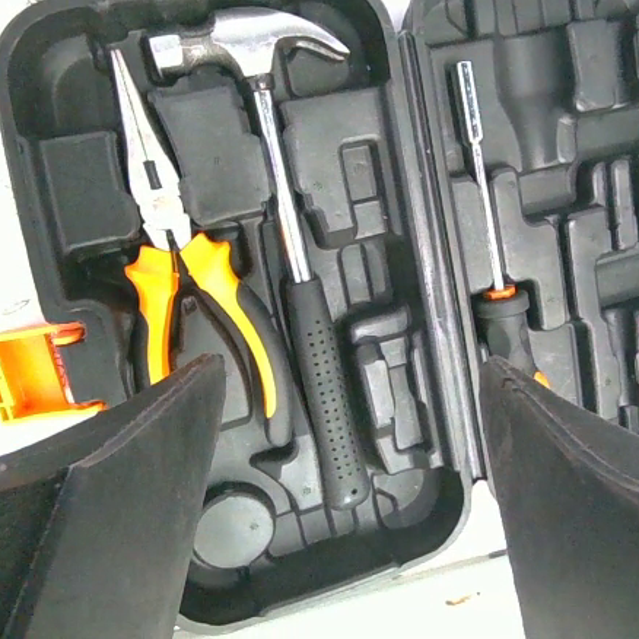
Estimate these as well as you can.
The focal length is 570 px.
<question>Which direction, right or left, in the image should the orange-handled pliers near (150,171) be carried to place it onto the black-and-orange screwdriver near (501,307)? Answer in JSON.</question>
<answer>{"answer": "right"}</answer>
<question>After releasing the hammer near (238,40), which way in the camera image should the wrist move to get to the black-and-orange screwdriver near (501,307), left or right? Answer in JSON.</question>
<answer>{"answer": "right"}</answer>
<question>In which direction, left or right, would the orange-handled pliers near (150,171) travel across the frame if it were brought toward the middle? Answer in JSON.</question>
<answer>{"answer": "right"}</answer>
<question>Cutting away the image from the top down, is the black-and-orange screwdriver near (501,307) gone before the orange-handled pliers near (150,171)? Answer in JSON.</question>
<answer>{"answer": "no"}</answer>
